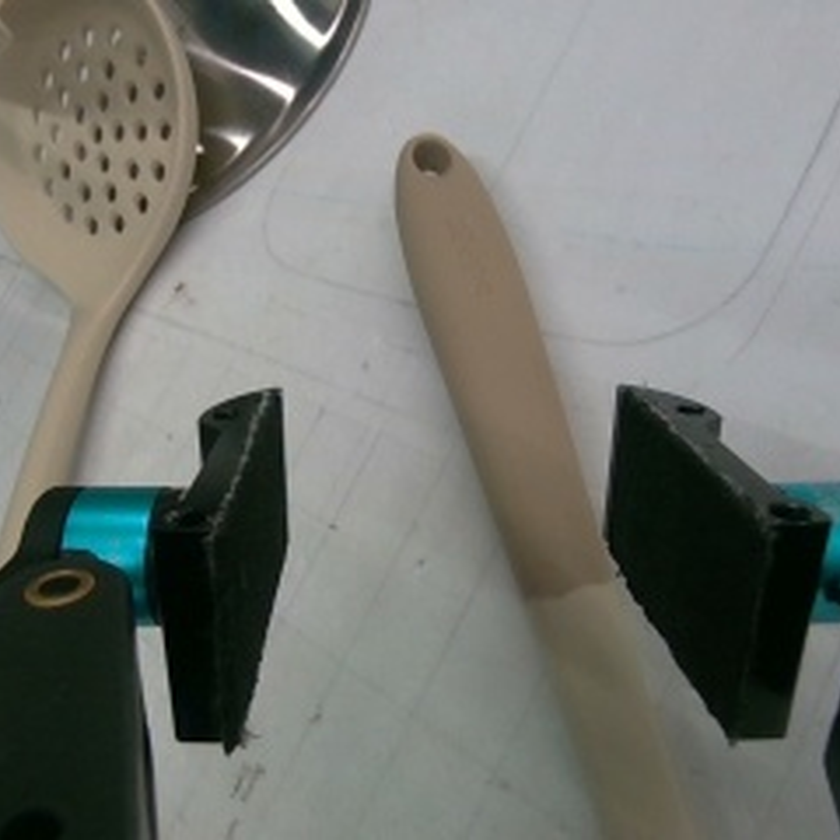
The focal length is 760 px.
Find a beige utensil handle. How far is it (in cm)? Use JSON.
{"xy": [456, 243], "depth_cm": 16.6}
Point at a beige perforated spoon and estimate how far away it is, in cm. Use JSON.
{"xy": [85, 96], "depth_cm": 25.6}
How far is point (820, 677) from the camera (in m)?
0.106
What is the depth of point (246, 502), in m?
0.083
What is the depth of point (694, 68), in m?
0.167
